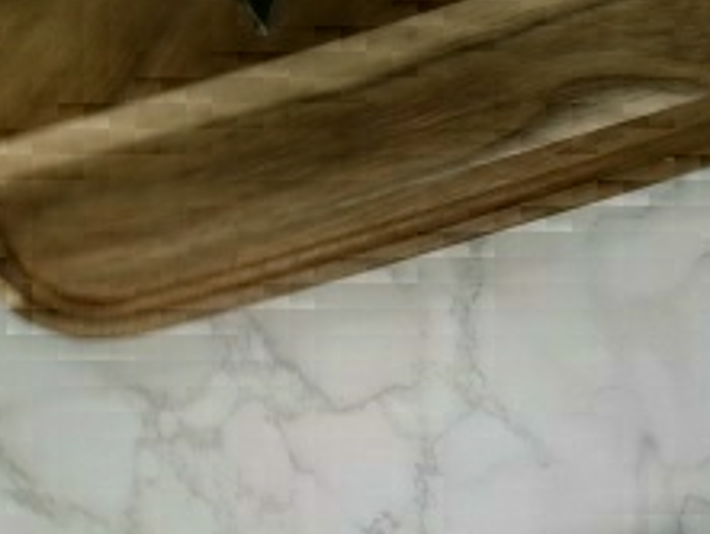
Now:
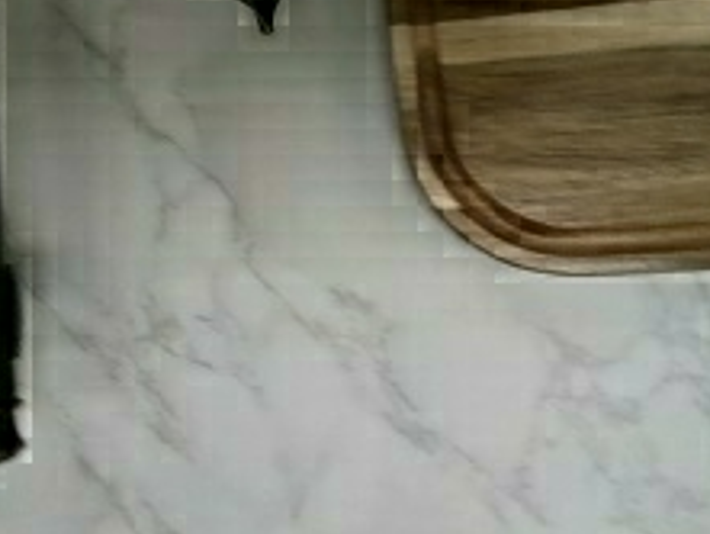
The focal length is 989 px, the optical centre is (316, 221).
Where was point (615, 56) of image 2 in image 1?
[128, 147]
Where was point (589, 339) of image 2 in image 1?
[167, 386]
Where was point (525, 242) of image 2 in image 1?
[87, 316]
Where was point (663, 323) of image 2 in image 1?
[224, 359]
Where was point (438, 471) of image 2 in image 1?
[62, 530]
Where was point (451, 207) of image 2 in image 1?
[16, 300]
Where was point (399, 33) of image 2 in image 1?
out of view
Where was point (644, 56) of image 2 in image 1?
[151, 142]
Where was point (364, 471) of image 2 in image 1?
out of view
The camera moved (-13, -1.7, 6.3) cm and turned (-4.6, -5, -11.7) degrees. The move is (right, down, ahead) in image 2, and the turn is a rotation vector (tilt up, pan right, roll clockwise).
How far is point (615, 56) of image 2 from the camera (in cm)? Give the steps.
Same point in image 1: (128, 147)
Lens distortion: small
Corrected for the turn = (128, 147) rotated by (4.6, 5, 11.7) degrees = (241, 40)
Shift in x = 241 − 615 = -374 px
Pixels from centre = 241 − 316 = -75 px
Depth = (focal length × move right − pixels from centre × move ahead) / shift = (989 × (-13) − (-75) × 6.3) / (-374) = (-12857 − (-472.5)) / (-374) = -12384.5 / (-374) = 33.1 cm
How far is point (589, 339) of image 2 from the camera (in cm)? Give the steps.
Same point in image 1: (167, 386)
Lens distortion: small
Corrected for the turn = (167, 386) rotated by (4.6, 5, 11.7) degrees = (233, 280)
Shift in x = 233 − 589 = -356 px
Pixels from centre = 233 − 316 = -83 px
Depth = (focal length × move right − pixels from centre × move ahead) / shift = (989 × (-13) − (-83) × 6.3) / (-356) = (-12857 − (-522.9)) / (-356) = -12334.1 / (-356) = 34.6 cm
